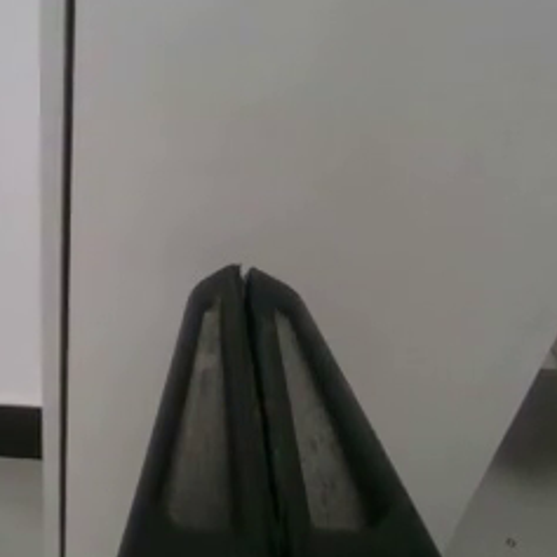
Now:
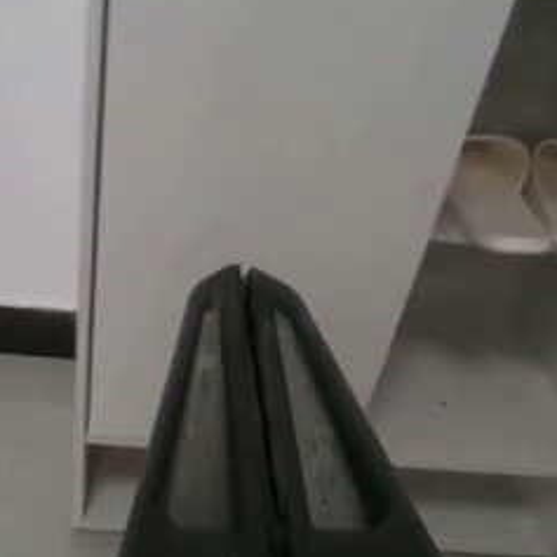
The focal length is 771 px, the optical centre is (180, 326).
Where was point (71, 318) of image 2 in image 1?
[36, 414]
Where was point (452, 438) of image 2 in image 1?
out of view
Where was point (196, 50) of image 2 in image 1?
[194, 150]
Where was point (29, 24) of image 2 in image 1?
out of view
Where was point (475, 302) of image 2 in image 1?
[539, 396]
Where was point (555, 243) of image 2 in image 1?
out of view
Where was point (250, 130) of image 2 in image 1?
[276, 259]
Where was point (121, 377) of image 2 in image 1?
out of view
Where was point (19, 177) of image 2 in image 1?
out of view
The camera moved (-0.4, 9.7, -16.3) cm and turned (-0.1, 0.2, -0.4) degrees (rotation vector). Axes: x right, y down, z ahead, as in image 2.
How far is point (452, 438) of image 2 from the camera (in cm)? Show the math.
Match in image 1: out of view, so can't triangulate
Depth by eye ≈ 75.1 cm
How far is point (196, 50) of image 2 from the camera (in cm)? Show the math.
Match in image 1: (194, 150)
Lens distortion: small
With the camera's turn undone = (194, 150) rotated by (0.1, -0.2, 0.4) degrees = (193, 149)
Parallax in y = 149 − 50 = 99 px
Pixels from centre = 149 − 326 = -177 px
Depth = (focal length × move down − pixels from centre × move ahead) / parallax = (771 × 9.7 − (-177) × (-16.3)) / 99 = (7478.7 − 2885.1) / 99 = 4593.6 / 99 = 46.4 cm
